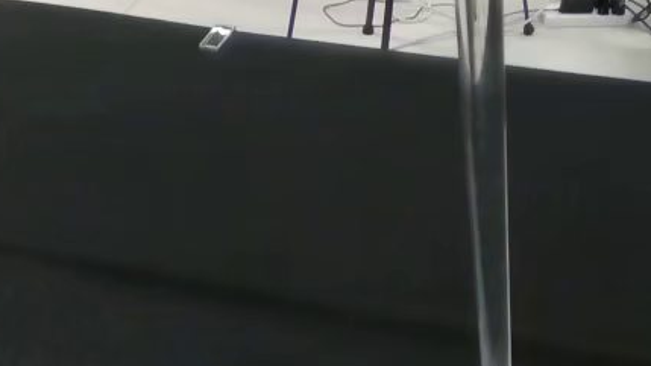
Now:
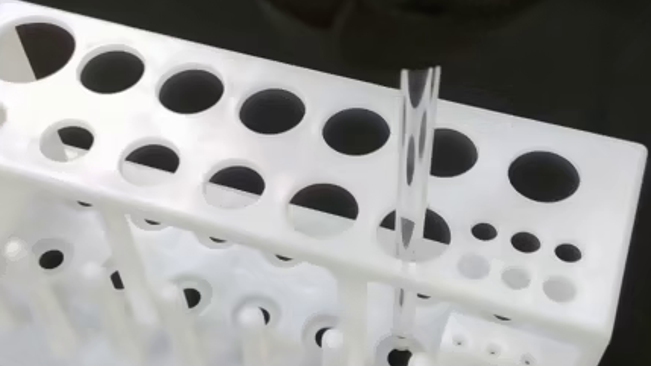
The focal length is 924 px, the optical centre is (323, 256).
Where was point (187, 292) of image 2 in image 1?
out of view
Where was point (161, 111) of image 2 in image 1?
out of view
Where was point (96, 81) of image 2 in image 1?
out of view
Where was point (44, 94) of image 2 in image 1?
out of view
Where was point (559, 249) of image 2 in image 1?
out of view
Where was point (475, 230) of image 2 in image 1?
out of view
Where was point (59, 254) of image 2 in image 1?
out of view
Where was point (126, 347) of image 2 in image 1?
out of view
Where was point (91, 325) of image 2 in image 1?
out of view
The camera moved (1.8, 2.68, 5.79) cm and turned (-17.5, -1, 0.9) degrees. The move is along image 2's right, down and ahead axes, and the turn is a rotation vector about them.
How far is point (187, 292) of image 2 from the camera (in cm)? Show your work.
Match in image 1: out of view, so can't triangulate
Depth ≈ 36.7 cm
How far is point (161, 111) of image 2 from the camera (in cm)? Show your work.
Match in image 1: out of view, so can't triangulate
Depth ≈ 30.1 cm
